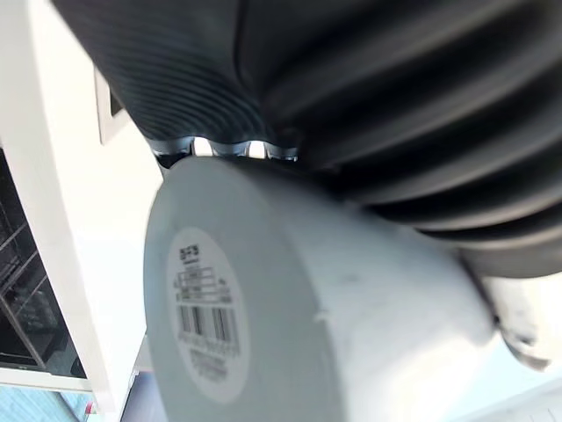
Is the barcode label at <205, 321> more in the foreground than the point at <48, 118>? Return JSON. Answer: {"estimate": true}
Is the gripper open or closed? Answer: It's hard to tell from this view whether the gripper is open or closed.
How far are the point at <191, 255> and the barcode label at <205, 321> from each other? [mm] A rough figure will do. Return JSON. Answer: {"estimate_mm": 21}
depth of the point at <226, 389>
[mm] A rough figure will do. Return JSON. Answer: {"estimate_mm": 79}
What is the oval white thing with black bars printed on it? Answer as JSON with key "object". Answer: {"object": "barcode label"}
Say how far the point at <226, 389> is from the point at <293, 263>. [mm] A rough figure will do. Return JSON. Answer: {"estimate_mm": 51}
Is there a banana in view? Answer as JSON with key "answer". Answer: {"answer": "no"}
